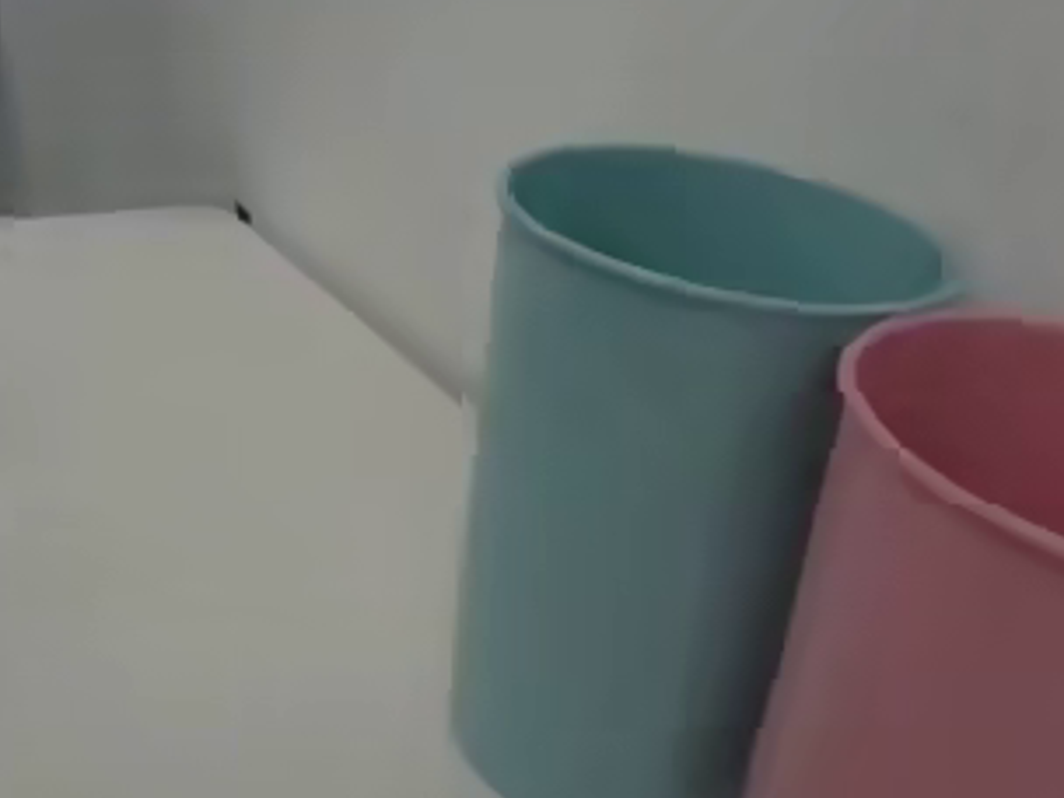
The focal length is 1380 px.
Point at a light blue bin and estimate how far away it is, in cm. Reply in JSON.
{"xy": [656, 414], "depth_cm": 42.7}
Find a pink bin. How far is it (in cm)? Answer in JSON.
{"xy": [1023, 617], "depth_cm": 31.6}
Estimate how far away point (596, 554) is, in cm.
45.8
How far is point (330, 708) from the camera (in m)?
0.558
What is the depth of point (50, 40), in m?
1.331
